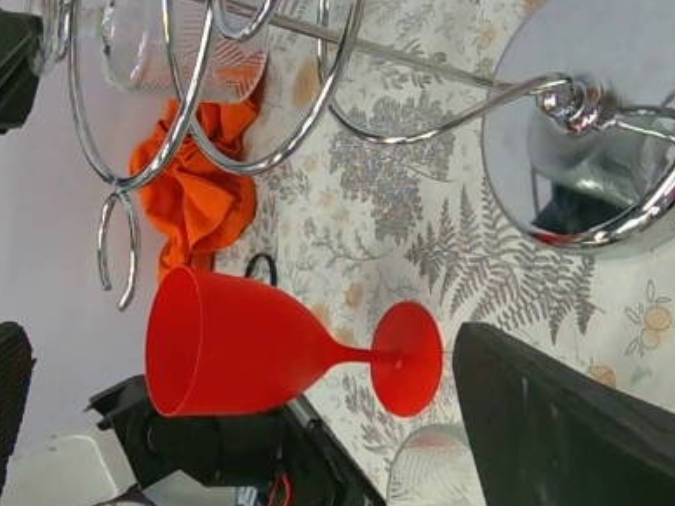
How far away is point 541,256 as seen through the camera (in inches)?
16.57

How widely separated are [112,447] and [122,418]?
0.02 metres

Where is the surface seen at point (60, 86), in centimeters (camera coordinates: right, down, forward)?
(-27.9, -16.8, 72.6)

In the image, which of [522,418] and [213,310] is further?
[213,310]

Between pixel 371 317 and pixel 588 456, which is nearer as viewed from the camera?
pixel 588 456

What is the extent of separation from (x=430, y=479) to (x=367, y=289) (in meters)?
0.26

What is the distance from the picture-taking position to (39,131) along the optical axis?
0.73 meters

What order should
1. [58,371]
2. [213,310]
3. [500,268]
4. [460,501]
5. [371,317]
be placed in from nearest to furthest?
[460,501], [213,310], [500,268], [371,317], [58,371]

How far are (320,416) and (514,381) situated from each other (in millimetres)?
479

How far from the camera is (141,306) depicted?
0.86 m

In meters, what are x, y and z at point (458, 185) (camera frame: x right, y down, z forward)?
(0.074, -0.043, 0.484)

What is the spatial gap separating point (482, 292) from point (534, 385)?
34.6 centimetres

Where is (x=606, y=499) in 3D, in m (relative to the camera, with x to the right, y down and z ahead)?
(0.031, 0.029, 0.092)

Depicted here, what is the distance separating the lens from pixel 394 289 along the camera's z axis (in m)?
0.53

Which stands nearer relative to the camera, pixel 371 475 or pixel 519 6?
pixel 519 6

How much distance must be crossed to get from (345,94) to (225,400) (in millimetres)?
299

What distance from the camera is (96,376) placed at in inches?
33.99

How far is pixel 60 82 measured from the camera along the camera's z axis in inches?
28.56

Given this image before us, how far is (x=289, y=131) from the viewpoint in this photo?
0.69 meters

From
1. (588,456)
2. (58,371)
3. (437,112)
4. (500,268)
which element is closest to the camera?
(588,456)

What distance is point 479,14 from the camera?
485 millimetres

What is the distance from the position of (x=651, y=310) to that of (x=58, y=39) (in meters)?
0.30

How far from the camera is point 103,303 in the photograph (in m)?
0.83
